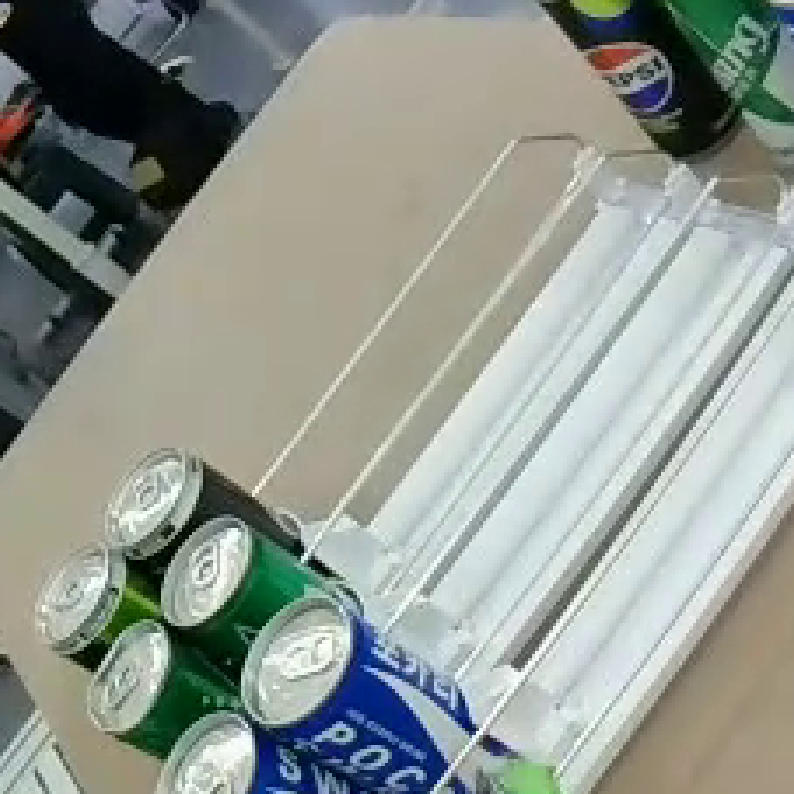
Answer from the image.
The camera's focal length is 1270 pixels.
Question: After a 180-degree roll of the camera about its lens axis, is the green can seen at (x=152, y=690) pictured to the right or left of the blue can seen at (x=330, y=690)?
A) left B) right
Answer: B)

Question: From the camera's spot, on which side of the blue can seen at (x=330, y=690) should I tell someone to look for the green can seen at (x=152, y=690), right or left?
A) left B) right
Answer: A)

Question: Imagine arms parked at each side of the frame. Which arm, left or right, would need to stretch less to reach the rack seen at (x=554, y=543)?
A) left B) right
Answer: B)

